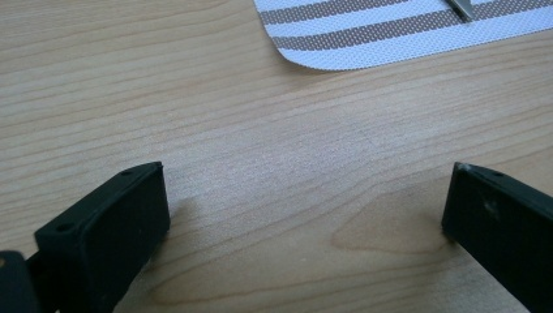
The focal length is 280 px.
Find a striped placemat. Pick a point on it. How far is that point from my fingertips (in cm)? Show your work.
Where the fingertips would meet: at (301, 175), depth ~ 11.4 cm
Striped placemat: at (330, 35), depth ~ 13.5 cm
Ahead = object depth - fingertip depth = 13.5 - 11.4 = 2.1 cm
Right of the fingertips ~ 1.6 cm
Down from the fingertips ~ -6.6 cm
Distance = sqrt(ahead**2 + right**2 + down**2) = sqrt(2.1**2 + 1.6**2 + (-6.6)**2) = 7.1 cm
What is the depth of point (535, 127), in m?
0.115
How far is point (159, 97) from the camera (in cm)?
12.1
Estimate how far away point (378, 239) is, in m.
0.095
